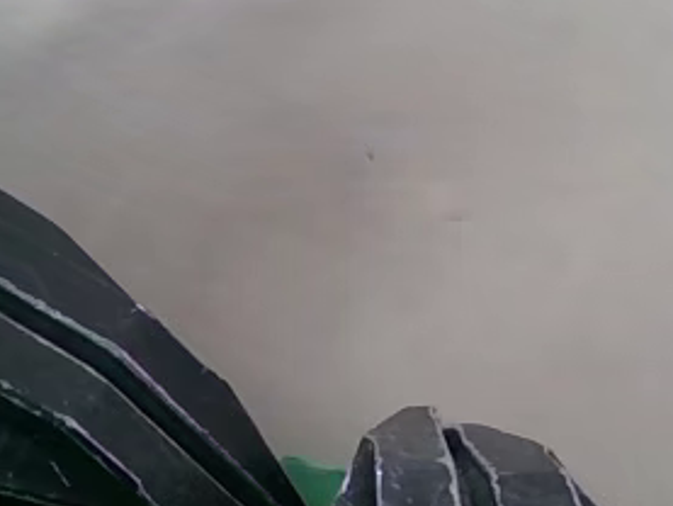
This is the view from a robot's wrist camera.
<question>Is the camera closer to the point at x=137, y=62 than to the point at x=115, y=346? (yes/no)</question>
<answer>No.</answer>
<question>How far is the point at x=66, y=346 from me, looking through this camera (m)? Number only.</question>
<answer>0.089</answer>
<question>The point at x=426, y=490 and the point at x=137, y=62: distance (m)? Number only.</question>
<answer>0.114</answer>
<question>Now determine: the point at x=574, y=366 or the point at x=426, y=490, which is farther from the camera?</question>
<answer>point at x=574, y=366</answer>
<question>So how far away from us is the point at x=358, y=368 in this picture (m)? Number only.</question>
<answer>0.126</answer>
